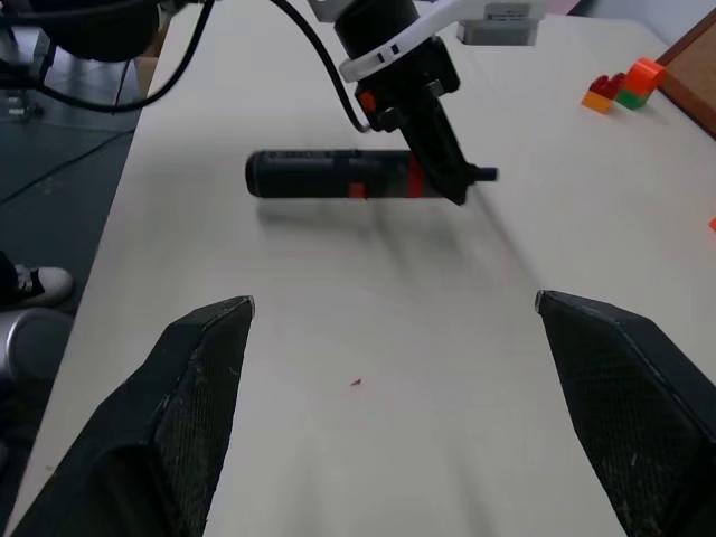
[request] How much further away from here is the screwdriver at pixel column 324, row 176 than the spot at column 478, row 31?
[reply] 8.7 cm
[request] Which sits in front relative to the camera, the spot at column 655, row 457 or the spot at column 685, row 55?
[reply] the spot at column 655, row 457
[request] If I'm looking through this camera, how far away is the spot at column 629, row 352?
[reply] 7.0 cm
[request] Check the photo: how much farther is the spot at column 553, row 311 than the spot at column 186, row 366?
[reply] 3.1 cm
[request] Is the spot at column 646, row 521 nearer than 16 cm to the camera or not? Write 1 for yes and 0 for no.
[reply] 1
[request] How far apart are the screwdriver at pixel column 324, row 176 and the spot at column 478, row 31 in real space, point to point?
[reply] 14.2 cm
